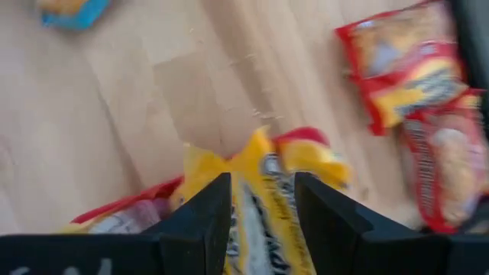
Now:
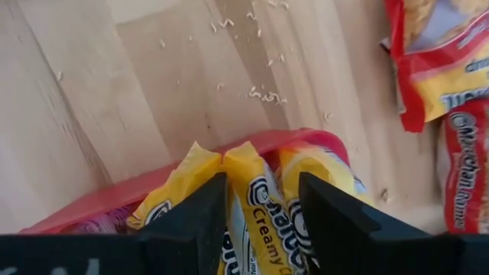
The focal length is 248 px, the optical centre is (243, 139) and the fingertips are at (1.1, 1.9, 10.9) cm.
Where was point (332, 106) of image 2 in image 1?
[315, 119]
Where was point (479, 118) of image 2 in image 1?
[425, 123]
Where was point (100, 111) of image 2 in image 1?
[138, 129]
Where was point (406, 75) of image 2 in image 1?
[366, 93]
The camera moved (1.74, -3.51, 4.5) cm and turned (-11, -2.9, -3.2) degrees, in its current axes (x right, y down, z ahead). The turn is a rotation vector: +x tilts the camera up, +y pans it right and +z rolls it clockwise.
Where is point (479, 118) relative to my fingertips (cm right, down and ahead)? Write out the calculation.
Same point in image 1: (425, 123)
Lens distortion: small
Corrected for the turn = (425, 123) rotated by (11, 2.9, 3.2) degrees = (453, 84)
Shift in y = 84 − 118 = -34 px
Pixels from centre = 84 − 139 = -55 px
Depth = (focal length × move down − pixels from centre × move ahead) / shift = (248 × (-3.51) − (-55) × 4.5) / (-34) = (-870.48 − (-247.5)) / (-34) = -622.98 / (-34) = 18.3 cm
Right of the camera ≈ 17.6 cm
Down from the camera ≈ -1.6 cm
Offset = (right, down, depth) − fingertips = (17.6, -1.6, 18.3) − (1.1, 1.9, 10.9) = (16.5, -3.5, 7.4) cm
Would the fingertips close on that exact spot? no
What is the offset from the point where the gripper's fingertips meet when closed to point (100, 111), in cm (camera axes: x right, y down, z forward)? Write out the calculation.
Same point in image 1: (138, 129)
Lens distortion: small
Corrected for the turn = (138, 129) rotated by (11, 2.9, 3.2) degrees = (152, 75)
Shift in x = 152 − 100 = 52 px
Pixels from centre = 152 − 243 = -91 px
Depth = (focal length × move right − pixels from centre × move ahead) / shift = (248 × 1.74 − (-91) × 4.5) / 52 = (431.52 − (-409.5)) / 52 = 841.02 / 52 = 16.2 cm
Right of the camera = (x − centre x) × depth / focal length = (100 − 243) × 16.2 / 248 = -9.3 cm
Down from the camera = (y − centre y) × depth / focal length = (111 − 139) × 16.2 / 248 = -1.8 cm
Offset = (right, down, depth) − fingertips = (-9.3, -1.8, 16.2) − (1.1, 1.9, 10.9) = (-10.4, -3.7, 5.3) cm
Would the fingertips close on that exact spot? no
